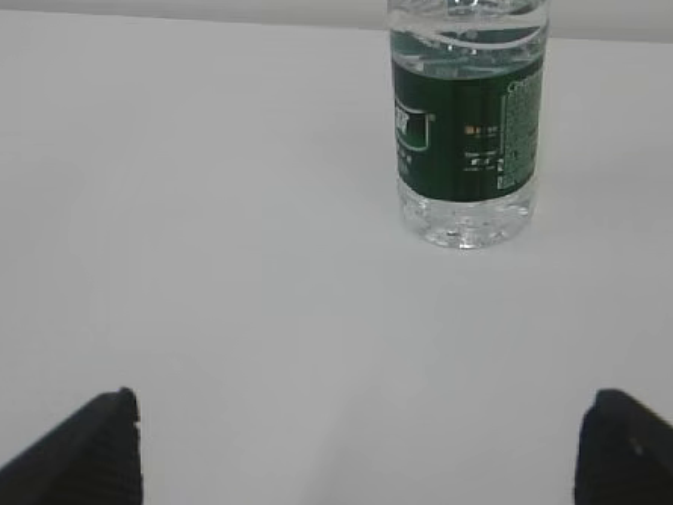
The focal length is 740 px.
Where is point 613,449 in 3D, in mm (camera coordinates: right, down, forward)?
(38, 27, 102)

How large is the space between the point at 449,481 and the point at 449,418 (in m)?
0.025

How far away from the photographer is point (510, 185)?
0.975ft

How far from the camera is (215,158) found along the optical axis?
0.400 meters

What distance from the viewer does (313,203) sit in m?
0.357

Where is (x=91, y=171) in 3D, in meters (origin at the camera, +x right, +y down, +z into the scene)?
(-0.129, -0.043, 0.399)

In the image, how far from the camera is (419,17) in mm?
267

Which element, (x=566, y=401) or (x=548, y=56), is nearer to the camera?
(x=566, y=401)

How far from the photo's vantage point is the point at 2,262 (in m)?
0.340

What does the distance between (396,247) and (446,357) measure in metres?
0.070

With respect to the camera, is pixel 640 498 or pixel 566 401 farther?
pixel 566 401

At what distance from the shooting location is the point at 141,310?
1.002ft

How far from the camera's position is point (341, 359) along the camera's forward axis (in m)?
0.274

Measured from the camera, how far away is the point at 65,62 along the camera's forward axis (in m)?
0.514

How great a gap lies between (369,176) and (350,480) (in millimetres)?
178

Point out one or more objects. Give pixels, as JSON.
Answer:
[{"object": "water", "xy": [466, 12]}]

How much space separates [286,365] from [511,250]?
0.111 metres

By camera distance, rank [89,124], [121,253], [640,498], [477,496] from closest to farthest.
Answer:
[640,498] → [477,496] → [121,253] → [89,124]
